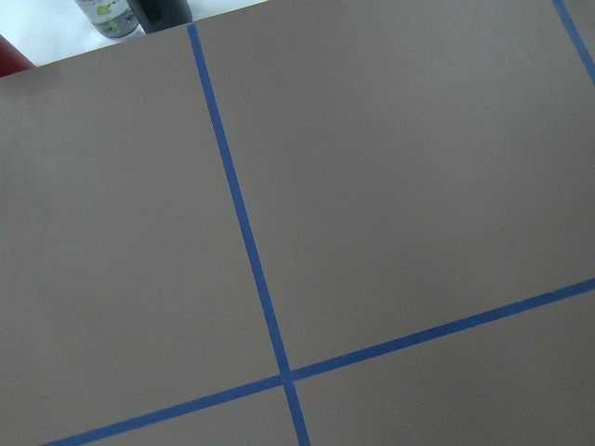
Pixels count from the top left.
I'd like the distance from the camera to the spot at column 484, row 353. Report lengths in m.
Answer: ~0.406 m
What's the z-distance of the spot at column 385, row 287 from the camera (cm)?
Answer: ~42.1 cm
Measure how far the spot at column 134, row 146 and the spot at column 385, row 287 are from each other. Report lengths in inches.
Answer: ~11.7 in
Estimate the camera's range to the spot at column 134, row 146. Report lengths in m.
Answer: ~0.456 m
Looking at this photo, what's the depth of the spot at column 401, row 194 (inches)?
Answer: ~17.2 in
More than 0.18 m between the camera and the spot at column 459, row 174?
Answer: yes
